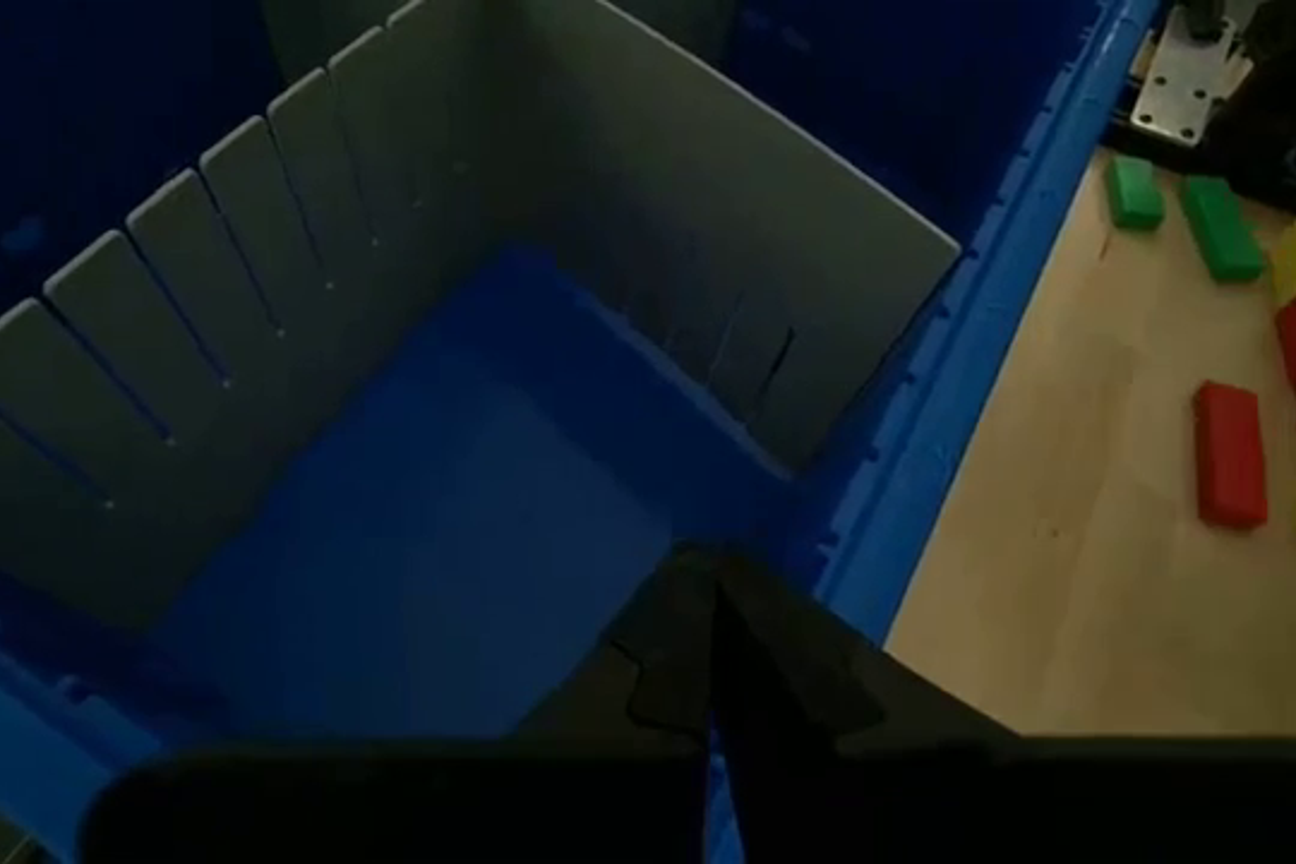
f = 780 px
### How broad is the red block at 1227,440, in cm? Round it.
4cm

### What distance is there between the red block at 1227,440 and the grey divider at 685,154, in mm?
Straight line: 368mm.

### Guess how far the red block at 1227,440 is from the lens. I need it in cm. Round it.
About 45cm from the camera.

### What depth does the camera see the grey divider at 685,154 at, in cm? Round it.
About 34cm from the camera.

